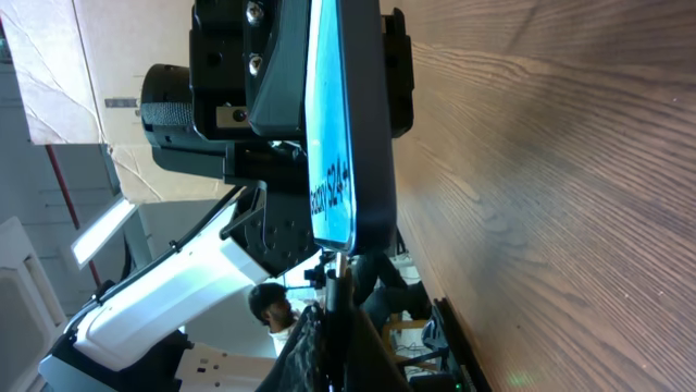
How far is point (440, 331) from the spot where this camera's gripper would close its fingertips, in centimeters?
43.2

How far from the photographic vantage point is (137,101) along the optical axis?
72.9cm

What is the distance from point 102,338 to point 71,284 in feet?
9.983

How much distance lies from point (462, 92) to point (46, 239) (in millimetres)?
3128

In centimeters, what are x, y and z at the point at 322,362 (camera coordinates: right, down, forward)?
(-0.4, 3.2, 6.6)

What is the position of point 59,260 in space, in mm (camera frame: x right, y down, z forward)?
(-2117, 492, 2586)

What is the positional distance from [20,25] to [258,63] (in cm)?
85.2

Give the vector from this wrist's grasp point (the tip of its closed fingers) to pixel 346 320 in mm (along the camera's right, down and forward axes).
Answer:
(1, -5, -12)

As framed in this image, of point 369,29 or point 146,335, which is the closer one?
point 369,29

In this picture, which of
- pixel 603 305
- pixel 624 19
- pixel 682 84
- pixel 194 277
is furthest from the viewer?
pixel 194 277

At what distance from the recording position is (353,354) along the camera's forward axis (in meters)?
0.066

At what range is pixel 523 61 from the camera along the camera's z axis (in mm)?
313

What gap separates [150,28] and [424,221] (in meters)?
0.649

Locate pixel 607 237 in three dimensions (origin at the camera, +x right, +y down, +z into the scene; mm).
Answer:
(175, 29, 233)

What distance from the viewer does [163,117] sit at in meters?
0.234

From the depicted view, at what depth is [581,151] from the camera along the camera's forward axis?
0.825 feet

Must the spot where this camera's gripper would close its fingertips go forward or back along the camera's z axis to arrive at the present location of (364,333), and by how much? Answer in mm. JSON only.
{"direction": "back", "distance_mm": 20}

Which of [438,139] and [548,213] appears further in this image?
[438,139]

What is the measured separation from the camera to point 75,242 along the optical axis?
2.105 meters

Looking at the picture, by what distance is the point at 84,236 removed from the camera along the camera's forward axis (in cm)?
211.9

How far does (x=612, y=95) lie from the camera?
0.735ft

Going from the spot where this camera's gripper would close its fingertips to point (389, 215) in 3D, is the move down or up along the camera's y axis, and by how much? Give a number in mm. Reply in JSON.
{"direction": "up", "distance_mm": 31}

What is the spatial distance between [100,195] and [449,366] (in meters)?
2.920

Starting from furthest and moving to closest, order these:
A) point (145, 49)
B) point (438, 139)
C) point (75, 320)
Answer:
point (145, 49), point (438, 139), point (75, 320)

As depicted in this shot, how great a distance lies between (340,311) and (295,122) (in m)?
0.080

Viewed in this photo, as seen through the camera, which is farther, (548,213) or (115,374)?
(115,374)

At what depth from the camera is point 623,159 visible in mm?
218
